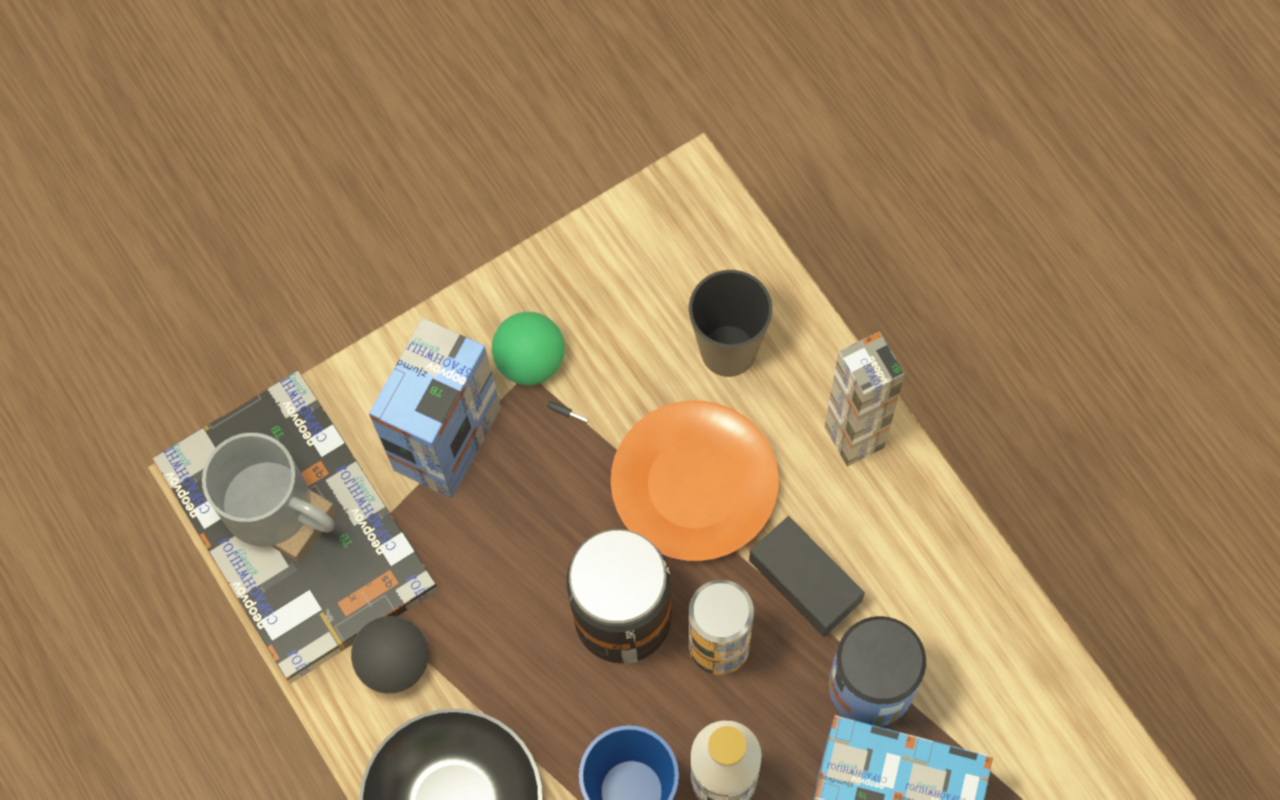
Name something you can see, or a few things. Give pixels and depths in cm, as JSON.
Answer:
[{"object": "plate", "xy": [695, 479], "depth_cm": 190.6}]

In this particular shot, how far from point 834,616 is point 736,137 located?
1.047 metres

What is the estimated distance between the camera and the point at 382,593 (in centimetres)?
185.9

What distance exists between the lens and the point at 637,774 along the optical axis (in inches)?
71.67

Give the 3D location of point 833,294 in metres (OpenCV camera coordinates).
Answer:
(0.242, -0.132, 2.660)

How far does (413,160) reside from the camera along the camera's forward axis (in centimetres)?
273.4

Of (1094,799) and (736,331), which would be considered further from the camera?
(736,331)

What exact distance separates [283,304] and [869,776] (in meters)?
1.206

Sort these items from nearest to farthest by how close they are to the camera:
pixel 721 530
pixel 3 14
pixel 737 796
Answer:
pixel 737 796 < pixel 721 530 < pixel 3 14

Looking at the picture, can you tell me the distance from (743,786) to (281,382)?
566 millimetres

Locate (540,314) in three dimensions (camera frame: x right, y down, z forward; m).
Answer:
(-0.090, -0.077, 1.912)

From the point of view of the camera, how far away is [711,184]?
2.007 metres

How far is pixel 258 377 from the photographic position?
2641 mm

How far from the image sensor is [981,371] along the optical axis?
8.602 ft

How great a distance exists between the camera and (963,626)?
186.2 cm

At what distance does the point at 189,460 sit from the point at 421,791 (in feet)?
1.195

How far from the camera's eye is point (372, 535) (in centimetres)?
187.6
